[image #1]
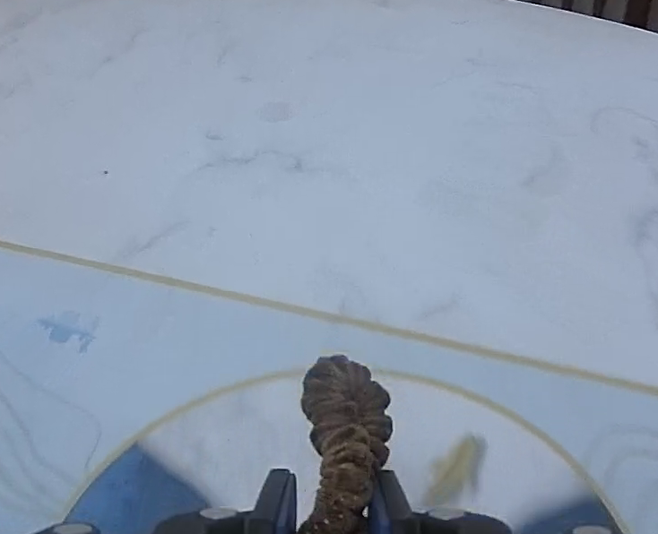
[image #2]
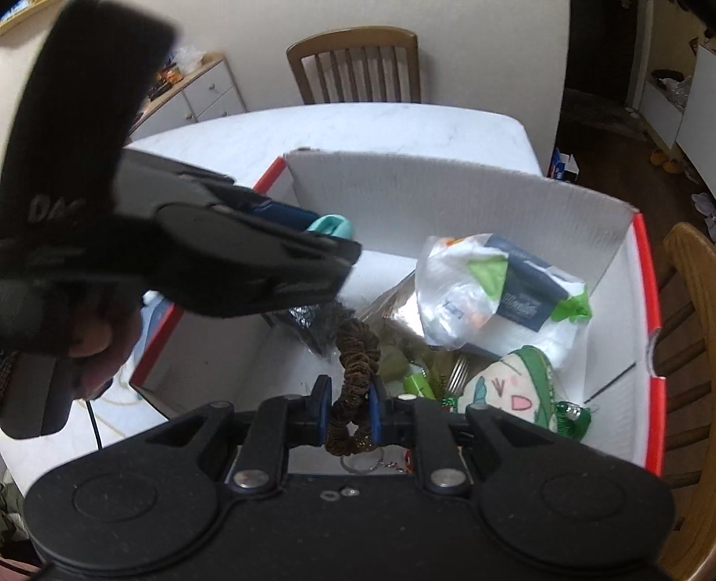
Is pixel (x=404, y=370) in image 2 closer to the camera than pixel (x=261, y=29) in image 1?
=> yes
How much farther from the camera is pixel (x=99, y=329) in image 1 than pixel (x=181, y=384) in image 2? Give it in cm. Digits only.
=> 11.5
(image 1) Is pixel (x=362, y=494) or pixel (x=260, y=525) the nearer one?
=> pixel (x=260, y=525)
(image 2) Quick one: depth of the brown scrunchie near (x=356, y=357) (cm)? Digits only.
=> 14.1
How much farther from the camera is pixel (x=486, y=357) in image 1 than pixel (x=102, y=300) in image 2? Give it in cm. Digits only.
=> 18.8
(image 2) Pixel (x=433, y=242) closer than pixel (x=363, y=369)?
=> no
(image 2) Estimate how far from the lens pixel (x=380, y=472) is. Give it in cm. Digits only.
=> 21.3
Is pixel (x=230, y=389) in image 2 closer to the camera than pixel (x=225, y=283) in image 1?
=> yes
